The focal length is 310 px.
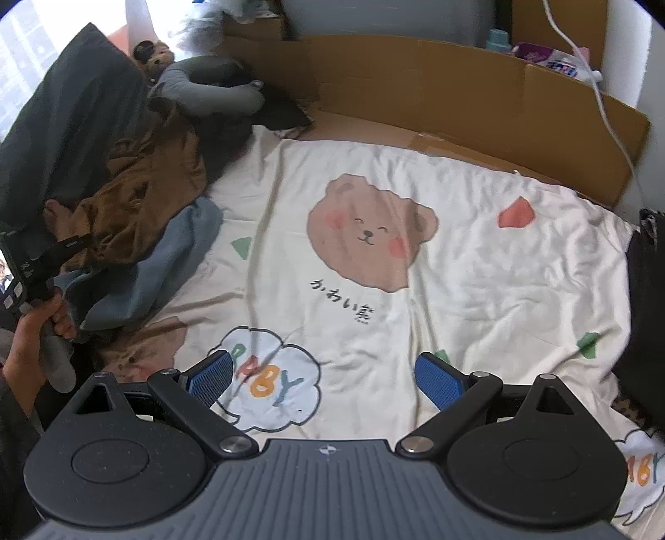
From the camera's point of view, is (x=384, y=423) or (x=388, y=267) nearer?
(x=384, y=423)

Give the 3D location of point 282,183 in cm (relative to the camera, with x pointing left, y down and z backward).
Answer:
(9.1, -18.1, -54.4)

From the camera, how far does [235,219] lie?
1.719 feet

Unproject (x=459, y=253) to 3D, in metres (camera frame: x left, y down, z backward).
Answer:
(-0.175, -0.041, -0.403)

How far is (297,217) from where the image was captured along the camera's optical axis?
494mm

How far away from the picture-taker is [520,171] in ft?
1.565

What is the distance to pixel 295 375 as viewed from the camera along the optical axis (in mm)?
363

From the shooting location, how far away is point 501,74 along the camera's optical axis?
370 millimetres

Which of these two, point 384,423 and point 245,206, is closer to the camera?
point 384,423

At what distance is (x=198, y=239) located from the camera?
49.1 centimetres

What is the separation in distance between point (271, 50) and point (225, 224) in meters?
0.474

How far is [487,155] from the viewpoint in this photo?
1.693 ft

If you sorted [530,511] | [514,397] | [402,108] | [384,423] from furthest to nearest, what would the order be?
[402,108], [384,423], [514,397], [530,511]

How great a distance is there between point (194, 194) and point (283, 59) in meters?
0.416

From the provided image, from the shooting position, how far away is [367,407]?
32.6 centimetres

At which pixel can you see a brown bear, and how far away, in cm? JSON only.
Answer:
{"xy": [366, 237], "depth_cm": 44.6}

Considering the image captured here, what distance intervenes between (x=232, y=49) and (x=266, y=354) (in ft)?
2.526

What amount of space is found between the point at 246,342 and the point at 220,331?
0.050 m
